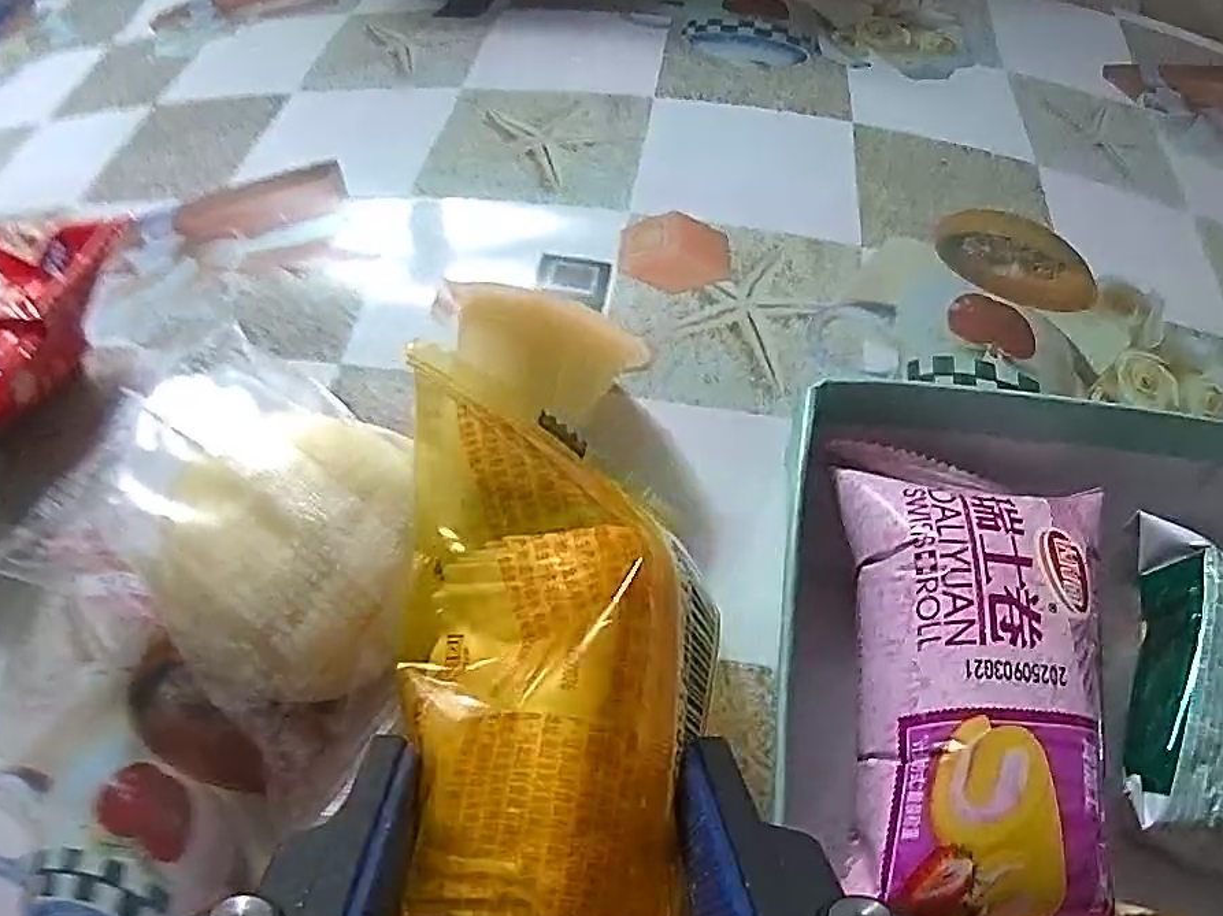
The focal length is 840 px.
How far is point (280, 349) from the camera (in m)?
0.218
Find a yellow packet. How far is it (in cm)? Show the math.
Pixel: (558, 633)
Edge pixels: (405, 729), (678, 755)
Size in the image = √((678 − 405)² + (755 − 729)²) = 274 px
True size ≈ 3.7 cm
Depth = focal length × true size ÷ size in the image = 840 × 3.7 ÷ 274 = 11.3 cm
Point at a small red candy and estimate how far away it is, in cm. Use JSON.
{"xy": [10, 341], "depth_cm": 18.2}
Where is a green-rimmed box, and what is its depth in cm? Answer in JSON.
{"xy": [1174, 466], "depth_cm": 16.1}
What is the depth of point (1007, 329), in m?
0.201
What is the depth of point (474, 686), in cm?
11.1
